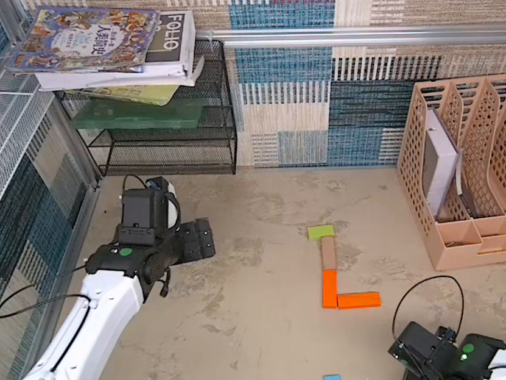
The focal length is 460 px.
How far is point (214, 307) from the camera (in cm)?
98.6
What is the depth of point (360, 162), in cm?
126.5
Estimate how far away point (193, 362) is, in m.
0.906
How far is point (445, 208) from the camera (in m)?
1.122
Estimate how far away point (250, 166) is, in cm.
125.4
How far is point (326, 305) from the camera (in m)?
0.964
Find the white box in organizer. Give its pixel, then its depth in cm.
(439, 155), 95.9 cm
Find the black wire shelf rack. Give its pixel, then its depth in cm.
(119, 152), 121.0 cm
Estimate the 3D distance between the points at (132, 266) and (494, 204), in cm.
82.1
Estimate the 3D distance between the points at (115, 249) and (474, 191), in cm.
86.9
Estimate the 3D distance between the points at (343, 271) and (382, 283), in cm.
8.8
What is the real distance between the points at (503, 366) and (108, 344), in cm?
47.2
